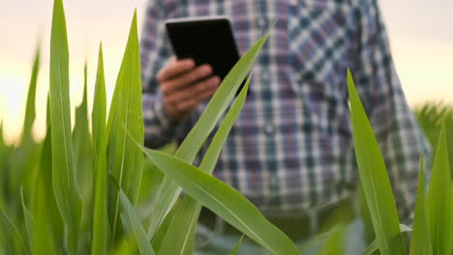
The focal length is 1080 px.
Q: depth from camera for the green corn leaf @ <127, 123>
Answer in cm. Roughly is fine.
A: About 118 centimetres
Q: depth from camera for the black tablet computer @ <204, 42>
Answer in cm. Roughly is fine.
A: About 202 centimetres
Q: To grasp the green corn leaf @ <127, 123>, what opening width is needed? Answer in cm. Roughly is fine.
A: About 4 centimetres
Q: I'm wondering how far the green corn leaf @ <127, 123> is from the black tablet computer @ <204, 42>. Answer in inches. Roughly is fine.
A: About 34 inches
